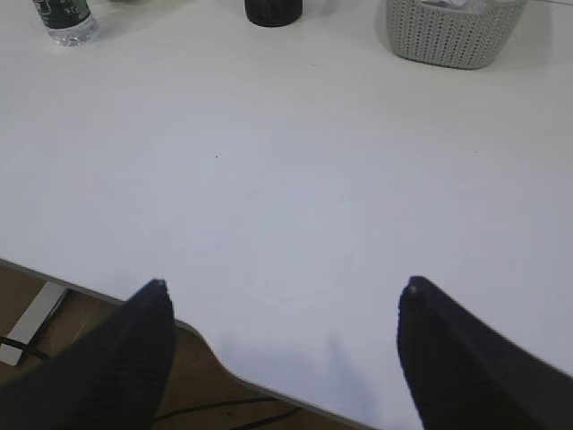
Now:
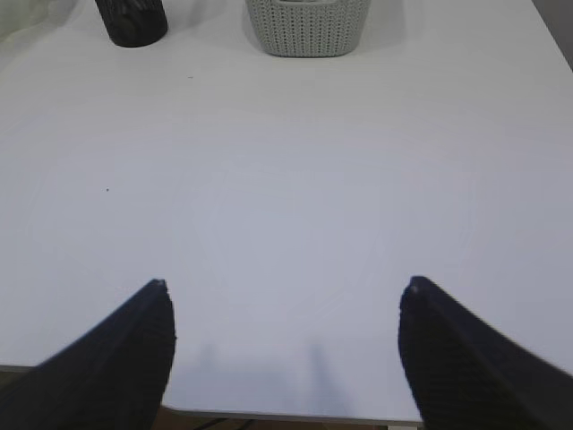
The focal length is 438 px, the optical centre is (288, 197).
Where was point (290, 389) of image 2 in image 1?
[350, 391]
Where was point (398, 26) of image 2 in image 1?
[543, 49]
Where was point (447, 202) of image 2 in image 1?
[559, 247]
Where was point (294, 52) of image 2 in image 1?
[423, 57]
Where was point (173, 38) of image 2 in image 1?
[306, 24]
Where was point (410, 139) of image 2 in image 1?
[531, 171]
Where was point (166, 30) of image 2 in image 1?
[300, 15]
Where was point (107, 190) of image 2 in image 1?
[217, 157]
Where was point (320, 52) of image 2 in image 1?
[451, 62]
